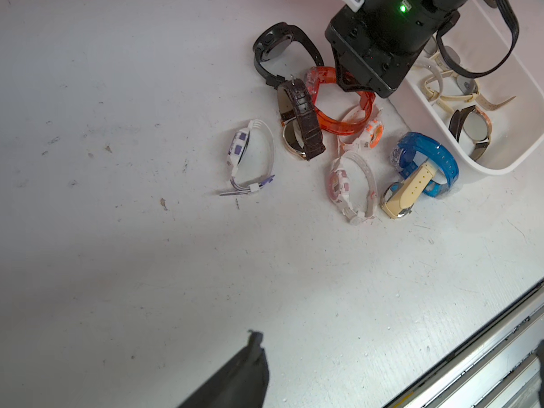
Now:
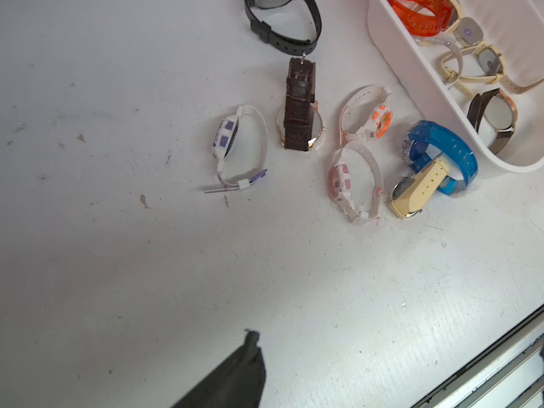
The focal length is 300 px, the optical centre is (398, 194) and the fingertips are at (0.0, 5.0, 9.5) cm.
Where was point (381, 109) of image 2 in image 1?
[374, 122]
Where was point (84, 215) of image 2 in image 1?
[110, 216]
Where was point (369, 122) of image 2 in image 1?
[364, 134]
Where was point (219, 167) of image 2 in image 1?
[233, 173]
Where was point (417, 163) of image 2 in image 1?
[405, 170]
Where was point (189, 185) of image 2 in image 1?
[204, 190]
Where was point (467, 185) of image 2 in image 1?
[450, 186]
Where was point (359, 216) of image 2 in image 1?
[356, 215]
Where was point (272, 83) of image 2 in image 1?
[277, 103]
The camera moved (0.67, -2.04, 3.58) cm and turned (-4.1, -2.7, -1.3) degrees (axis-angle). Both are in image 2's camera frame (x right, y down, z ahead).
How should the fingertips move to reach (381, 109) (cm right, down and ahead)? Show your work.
Match in image 1: (374, 122)
Lens distortion: small
Without the rotation = (374, 122) rotated by (4.1, 2.7, 1.3) degrees = (390, 99)
Disparity in y = 99 − 109 = -10 px
Pixels from centre = 99 − 194 = -95 px
Depth = (focal length × move down − pixels from centre × move ahead) / disparity = (300 × (-2.04) − (-95) × 3.58) / (-10) = (-612 − (-340.1)) / (-10) = -271.9 / (-10) = 27.2 cm
Right of the camera ≈ -1.5 cm
Down from the camera ≈ -7.2 cm
From the fingertips = (right, down, depth) − fingertips = (-1.5, -7.2, 27.2) − (0.0, 5.0, 9.5) = (-1.5, -12.2, 17.7) cm
Between the fingers? no
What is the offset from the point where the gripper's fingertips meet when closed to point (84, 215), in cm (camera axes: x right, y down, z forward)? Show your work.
Match in image 1: (110, 216)
Lens distortion: small
Without the rotation = (110, 216) rotated by (4.1, 2.7, 1.3) degrees = (136, 188)
Disparity in x = 136 − 84 = 52 px
Pixels from centre = 136 − 398 = -262 px
Depth = (focal length × move right − pixels from centre × move ahead) / disparity = (300 × 0.67 − (-262) × 3.58) / 52 = (201 − (-937.96)) / 52 = 1138.96 / 52 = 21.9 cm
Right of the camera = (x − centre x) × depth / focal length = (84 − 398) × 21.9 / 300 = -22.9 cm
Down from the camera = (y − centre y) × depth / focal length = (215 − 194) × 21.9 / 300 = 1.5 cm
From the fingertips = (right, down, depth) − fingertips = (-22.9, 1.5, 21.9) − (0.0, 5.0, 9.5) = (-22.9, -3.5, 12.4) cm
Between the fingers? no
